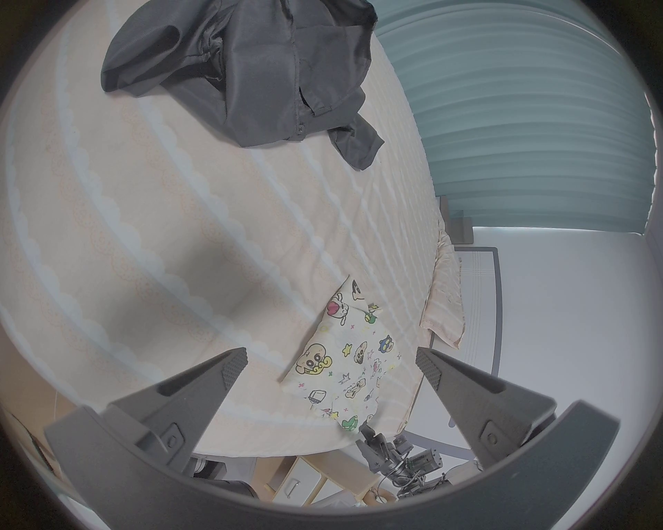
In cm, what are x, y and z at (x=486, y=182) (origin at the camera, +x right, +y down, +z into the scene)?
(125.1, -66.9, 107.9)

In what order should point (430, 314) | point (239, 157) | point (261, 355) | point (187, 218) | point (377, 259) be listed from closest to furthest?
point (187, 218) < point (239, 157) < point (261, 355) < point (377, 259) < point (430, 314)

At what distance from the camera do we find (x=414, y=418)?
0.73 meters

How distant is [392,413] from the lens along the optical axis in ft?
1.94

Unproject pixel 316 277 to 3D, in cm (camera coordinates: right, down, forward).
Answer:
(-2.0, 1.8, 25.3)

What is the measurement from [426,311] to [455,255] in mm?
612

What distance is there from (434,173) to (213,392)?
1722 millimetres

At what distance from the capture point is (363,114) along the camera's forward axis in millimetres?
340

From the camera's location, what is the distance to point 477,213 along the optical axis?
1.35 metres

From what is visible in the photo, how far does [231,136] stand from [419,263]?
72.4cm

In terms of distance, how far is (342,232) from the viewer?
0.29m

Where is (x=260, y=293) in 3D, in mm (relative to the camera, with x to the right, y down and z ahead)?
(-77, 31, 188)

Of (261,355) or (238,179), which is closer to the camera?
(238,179)

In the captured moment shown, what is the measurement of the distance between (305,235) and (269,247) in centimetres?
5.6

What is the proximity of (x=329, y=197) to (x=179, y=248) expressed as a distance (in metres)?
0.21

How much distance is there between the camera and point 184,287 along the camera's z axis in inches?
5.04

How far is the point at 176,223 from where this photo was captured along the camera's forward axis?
0.12 meters

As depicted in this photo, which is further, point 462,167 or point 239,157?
point 462,167

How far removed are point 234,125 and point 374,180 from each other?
0.32m

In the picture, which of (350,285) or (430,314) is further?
(430,314)

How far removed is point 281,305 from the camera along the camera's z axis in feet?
0.69

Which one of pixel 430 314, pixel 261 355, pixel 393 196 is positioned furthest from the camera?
pixel 430 314

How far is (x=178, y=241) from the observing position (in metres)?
0.12
